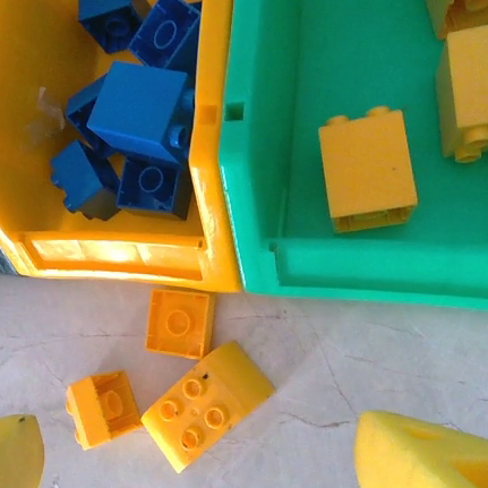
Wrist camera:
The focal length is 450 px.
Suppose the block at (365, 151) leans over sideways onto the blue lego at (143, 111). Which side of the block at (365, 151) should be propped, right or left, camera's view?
left
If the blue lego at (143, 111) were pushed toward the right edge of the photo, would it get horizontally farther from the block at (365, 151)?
no
